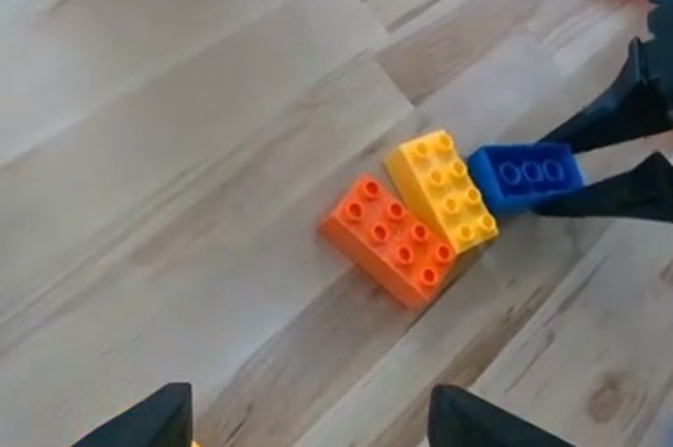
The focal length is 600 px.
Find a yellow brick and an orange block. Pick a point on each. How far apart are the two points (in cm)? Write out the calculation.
Yellow brick: at (428, 167), depth ~ 30.6 cm
Orange block: at (369, 226), depth ~ 28.7 cm
Offset in the image plane ~ 4.7 cm
Depth offset = 30.6 - 28.7 = 1.9 cm
Total distance = sqrt(offset in the image plane**2 + depth offset**2) = sqrt(4.7**2 + 1.9**2) = 5.1 cm
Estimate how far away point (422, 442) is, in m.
0.291
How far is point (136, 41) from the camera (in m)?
0.292
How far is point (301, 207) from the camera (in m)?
0.300
